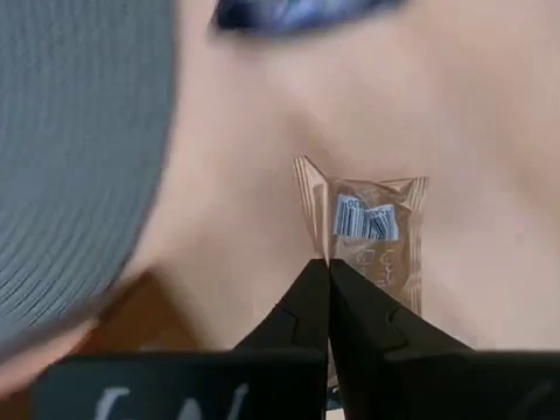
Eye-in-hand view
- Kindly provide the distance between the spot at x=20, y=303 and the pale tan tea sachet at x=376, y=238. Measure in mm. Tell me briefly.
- Just about 177 mm.
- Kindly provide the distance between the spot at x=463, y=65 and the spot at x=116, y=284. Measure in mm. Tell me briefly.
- Just about 176 mm.
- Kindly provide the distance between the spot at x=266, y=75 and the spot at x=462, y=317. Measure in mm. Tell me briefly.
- Just about 133 mm.
